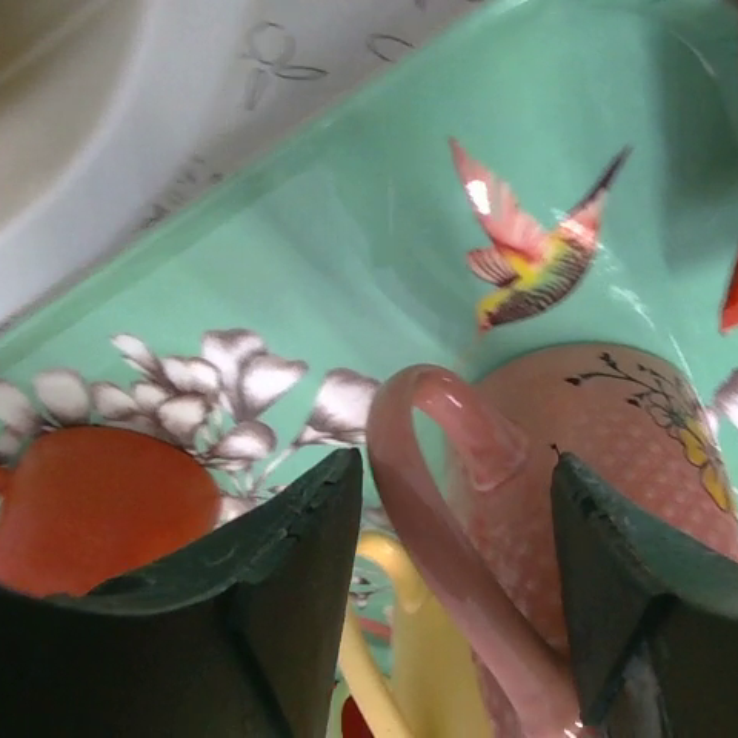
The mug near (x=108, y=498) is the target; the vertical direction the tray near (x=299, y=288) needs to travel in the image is down.
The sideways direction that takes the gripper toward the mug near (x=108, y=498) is left.
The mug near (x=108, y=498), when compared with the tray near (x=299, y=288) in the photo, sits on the left.
